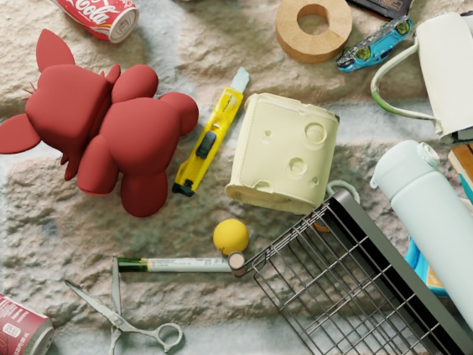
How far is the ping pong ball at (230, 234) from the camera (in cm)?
86.2
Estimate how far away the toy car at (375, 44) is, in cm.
93.3
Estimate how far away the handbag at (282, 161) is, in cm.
87.2
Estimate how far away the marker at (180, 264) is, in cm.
86.2
